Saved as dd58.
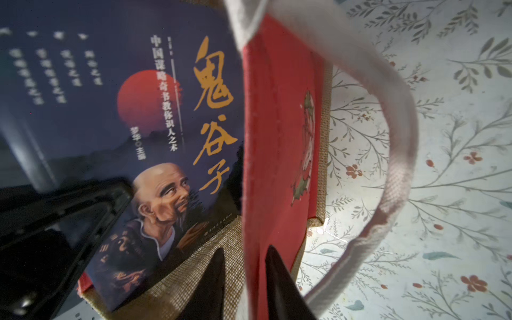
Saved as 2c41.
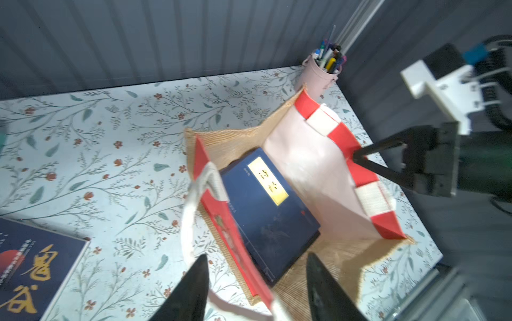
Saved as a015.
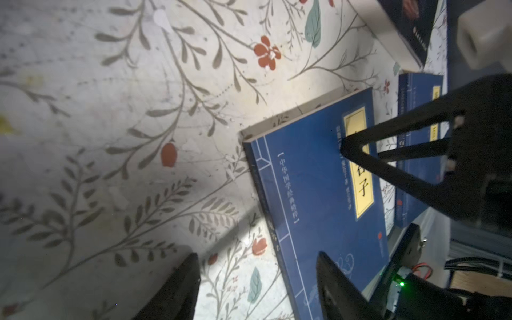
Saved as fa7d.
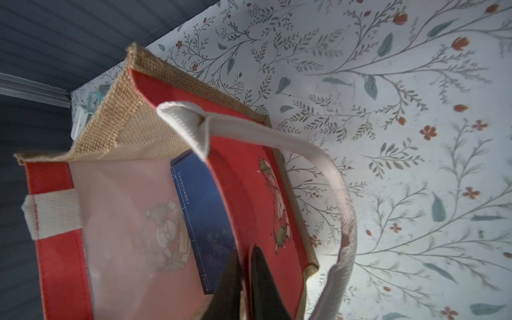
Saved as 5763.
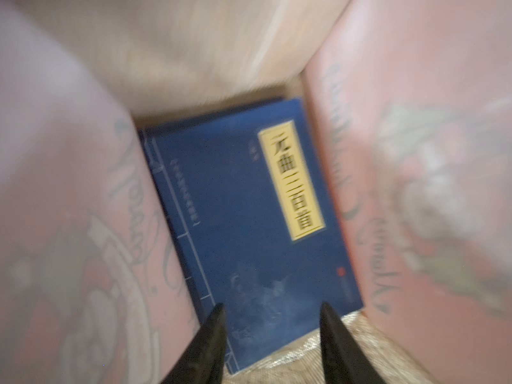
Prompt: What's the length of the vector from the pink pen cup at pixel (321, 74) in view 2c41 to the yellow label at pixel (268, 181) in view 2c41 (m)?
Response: 0.347 m

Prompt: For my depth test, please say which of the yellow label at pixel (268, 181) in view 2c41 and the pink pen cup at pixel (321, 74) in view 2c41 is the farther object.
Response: The pink pen cup

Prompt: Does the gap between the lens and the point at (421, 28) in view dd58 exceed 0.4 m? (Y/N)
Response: N

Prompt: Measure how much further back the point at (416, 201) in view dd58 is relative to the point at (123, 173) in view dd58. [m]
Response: 0.110 m

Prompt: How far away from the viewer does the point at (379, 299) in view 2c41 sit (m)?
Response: 0.422 m

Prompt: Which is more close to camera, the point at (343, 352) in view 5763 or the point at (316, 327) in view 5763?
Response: The point at (343, 352) in view 5763

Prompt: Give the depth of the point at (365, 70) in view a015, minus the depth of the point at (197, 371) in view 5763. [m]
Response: 0.106 m

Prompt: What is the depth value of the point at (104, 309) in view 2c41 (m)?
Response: 0.291 m

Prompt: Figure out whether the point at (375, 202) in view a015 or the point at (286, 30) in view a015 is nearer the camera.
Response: The point at (286, 30) in view a015

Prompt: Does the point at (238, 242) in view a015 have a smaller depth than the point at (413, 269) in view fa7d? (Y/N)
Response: Y

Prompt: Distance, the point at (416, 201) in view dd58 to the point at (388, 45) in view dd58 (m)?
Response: 0.179 m

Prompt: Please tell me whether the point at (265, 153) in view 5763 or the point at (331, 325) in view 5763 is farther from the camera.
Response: The point at (265, 153) in view 5763

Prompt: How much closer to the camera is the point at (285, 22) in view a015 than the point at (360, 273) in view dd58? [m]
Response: 0.147 m

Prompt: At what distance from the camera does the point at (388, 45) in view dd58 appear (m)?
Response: 0.215 m

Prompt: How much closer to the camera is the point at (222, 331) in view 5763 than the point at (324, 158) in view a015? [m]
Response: 0.040 m

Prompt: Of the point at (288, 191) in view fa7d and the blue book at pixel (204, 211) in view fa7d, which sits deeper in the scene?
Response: The point at (288, 191) in view fa7d

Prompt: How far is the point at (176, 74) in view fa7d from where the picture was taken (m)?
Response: 0.115 m

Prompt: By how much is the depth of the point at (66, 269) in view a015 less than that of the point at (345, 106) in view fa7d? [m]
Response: 0.207 m

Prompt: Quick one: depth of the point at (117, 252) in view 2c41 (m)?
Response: 0.321 m

